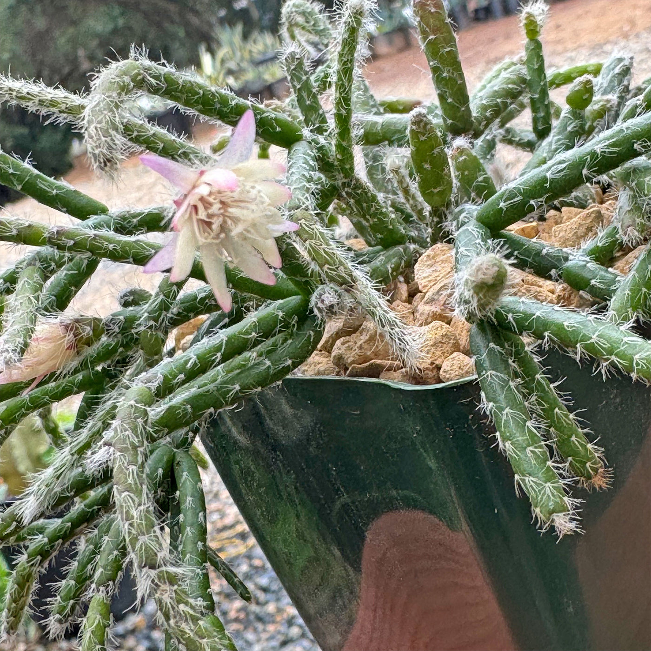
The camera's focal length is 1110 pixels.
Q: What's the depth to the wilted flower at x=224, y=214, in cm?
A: 12.3 centimeters
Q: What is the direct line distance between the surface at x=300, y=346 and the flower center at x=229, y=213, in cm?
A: 3.4 centimeters
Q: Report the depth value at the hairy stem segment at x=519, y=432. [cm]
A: 13.4 centimeters
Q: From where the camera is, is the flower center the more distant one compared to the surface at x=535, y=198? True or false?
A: false
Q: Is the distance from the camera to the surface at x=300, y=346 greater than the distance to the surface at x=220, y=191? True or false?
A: true
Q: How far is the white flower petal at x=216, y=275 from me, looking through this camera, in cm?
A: 12.7 centimeters
